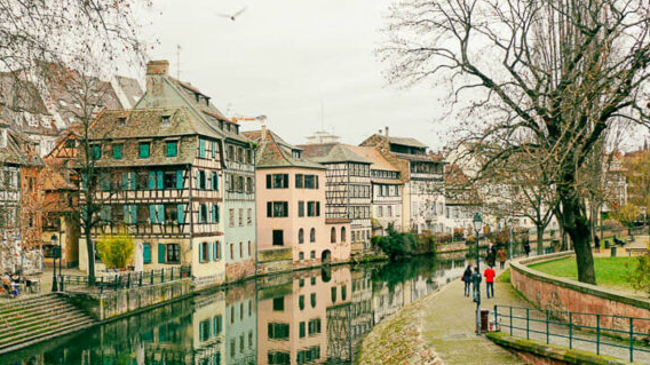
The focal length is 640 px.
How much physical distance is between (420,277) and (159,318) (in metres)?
23.0

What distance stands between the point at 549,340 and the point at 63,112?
12.4 meters

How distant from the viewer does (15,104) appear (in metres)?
7.91

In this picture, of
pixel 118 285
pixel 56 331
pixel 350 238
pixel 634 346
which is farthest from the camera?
pixel 350 238

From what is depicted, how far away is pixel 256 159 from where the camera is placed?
172 feet

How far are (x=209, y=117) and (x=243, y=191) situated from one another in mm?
5990

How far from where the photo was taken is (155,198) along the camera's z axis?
38.3 meters

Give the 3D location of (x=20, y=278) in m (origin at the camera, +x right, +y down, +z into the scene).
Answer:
(-12.91, 4.06, 25.90)

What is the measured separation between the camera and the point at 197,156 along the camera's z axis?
38360 millimetres

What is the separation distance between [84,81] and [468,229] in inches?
2856

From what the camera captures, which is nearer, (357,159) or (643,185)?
(643,185)

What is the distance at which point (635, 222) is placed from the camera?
76226 millimetres

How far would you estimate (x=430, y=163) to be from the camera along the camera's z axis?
253 ft

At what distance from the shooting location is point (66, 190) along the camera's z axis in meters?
37.0

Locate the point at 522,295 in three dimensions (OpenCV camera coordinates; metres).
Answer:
(8.27, 4.81, 27.57)

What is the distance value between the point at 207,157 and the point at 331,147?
27149 mm

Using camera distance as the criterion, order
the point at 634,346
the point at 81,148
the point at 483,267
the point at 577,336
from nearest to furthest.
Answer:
the point at 634,346, the point at 577,336, the point at 81,148, the point at 483,267

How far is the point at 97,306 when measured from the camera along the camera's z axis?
2893 cm

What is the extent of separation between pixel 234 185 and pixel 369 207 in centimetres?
2273

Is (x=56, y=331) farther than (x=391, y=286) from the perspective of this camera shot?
No

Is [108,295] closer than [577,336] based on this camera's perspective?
No

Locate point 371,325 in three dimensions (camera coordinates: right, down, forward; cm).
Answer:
(211, 668, 2977)

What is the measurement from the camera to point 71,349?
2429 centimetres
